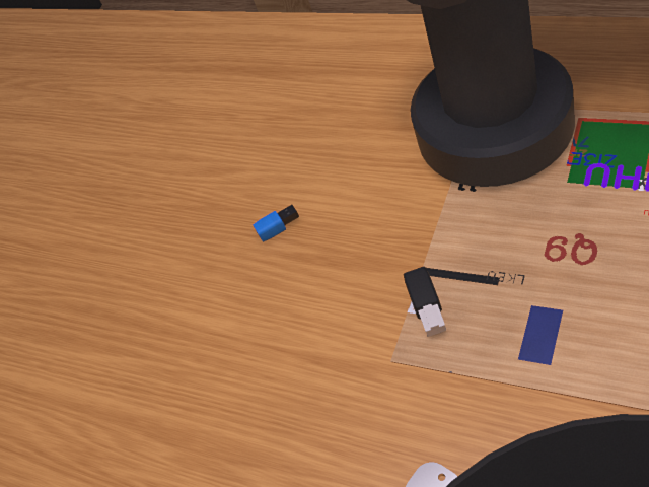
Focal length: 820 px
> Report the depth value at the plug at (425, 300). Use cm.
47.3 centimetres
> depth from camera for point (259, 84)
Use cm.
65.6 centimetres
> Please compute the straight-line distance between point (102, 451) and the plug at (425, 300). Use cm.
21.1 centimetres
